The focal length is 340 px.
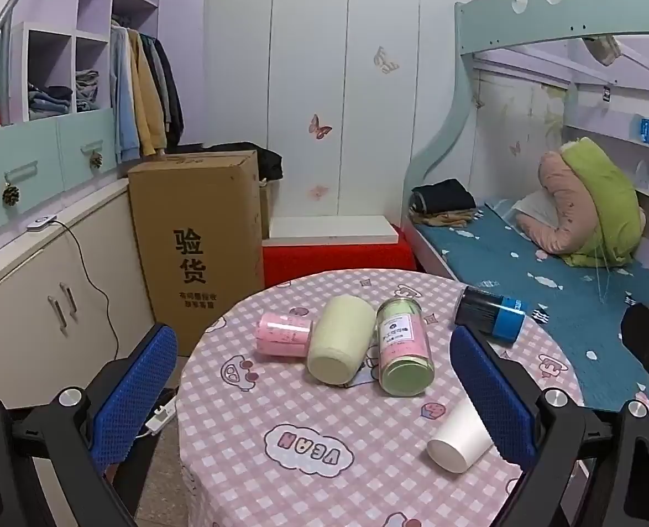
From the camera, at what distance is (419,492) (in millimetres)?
276

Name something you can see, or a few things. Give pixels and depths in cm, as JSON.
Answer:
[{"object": "pale green cup", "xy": [339, 341], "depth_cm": 40.6}, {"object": "black-and-blue can", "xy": [491, 313], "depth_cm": 46.9}, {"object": "green-and-pink jar", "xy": [406, 349], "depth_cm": 38.6}, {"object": "cardboard box", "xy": [198, 250], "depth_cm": 118.1}, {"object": "pink cup", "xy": [284, 335], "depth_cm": 43.4}, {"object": "bunk bed", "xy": [591, 272], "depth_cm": 122.5}]

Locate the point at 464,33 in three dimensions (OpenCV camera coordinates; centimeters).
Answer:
(77.2, -121.1, 140.7)

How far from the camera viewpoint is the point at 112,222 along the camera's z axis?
982 millimetres

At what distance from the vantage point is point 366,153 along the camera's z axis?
5.845ft

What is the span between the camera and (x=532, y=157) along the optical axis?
183.7 cm

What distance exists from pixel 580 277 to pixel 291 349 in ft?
4.561

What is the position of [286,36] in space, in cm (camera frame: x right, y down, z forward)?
(-18.9, -115.2, 145.2)

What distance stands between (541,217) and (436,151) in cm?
69.6

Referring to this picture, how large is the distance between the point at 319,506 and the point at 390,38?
1908 mm

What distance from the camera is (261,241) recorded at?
150.1 cm

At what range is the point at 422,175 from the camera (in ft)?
6.008

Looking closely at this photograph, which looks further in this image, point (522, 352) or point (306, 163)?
point (306, 163)

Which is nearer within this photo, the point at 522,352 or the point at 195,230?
the point at 522,352

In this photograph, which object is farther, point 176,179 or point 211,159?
point 211,159

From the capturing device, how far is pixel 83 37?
0.737 m

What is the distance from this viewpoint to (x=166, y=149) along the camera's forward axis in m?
1.449

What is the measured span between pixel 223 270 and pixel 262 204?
411 millimetres
